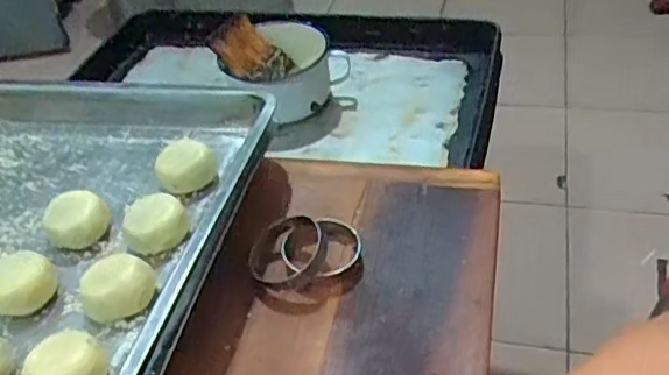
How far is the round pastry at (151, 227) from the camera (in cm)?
56.6
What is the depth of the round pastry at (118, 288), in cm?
51.4
